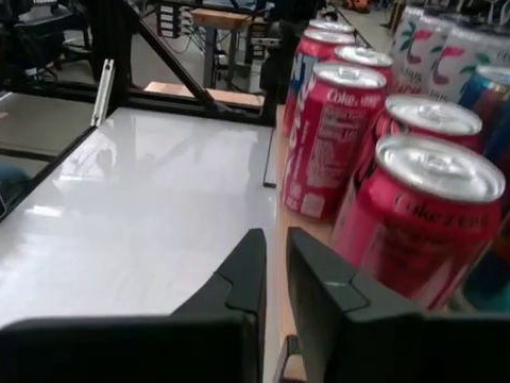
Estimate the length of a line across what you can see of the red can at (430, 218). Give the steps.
Actual span ≈ 6.0 cm
Opposite edges: (363, 182), (485, 249)
Span in pixels = √((485 − 363)² + (249 − 182)²) = 139 px
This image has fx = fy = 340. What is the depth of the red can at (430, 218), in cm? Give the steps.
Distance from the camera = focal length × actual span / span in pixels = 340 × 6.0 / 139 = 14.7 cm
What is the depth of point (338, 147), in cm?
26.1
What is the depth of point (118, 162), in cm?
63.9
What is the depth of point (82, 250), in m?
0.456
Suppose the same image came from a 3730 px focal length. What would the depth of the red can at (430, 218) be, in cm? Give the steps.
Distance from the camera = focal length × actual span / span in pixels = 3730 × 6.0 / 139 = 161.0 cm
